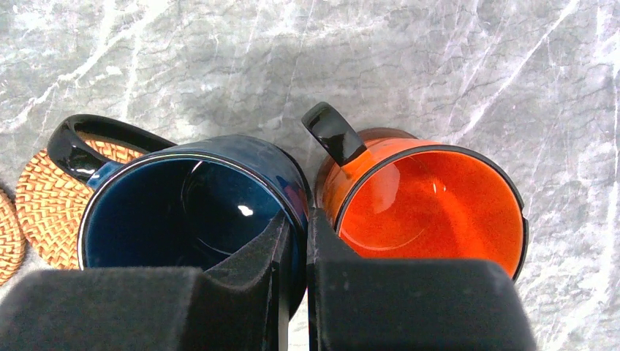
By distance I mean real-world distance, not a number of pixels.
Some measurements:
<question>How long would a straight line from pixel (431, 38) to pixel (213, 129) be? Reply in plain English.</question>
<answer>The actual distance between pixel (431, 38) and pixel (213, 129) is close to 0.157 m.</answer>
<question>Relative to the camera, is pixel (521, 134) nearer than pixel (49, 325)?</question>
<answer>no</answer>
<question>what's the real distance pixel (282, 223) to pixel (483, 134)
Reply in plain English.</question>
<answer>Measured in 3D, the distance from pixel (282, 223) to pixel (483, 134) is 0.176 m.</answer>
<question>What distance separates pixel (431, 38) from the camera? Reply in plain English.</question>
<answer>In camera coordinates, pixel (431, 38) has a depth of 0.209 m.</answer>
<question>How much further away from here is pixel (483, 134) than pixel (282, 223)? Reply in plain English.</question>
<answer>How much farther pixel (483, 134) is than pixel (282, 223) from the camera: 0.108 m.</answer>
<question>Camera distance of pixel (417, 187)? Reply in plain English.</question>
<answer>Measured from the camera, pixel (417, 187) is 0.210 m away.</answer>
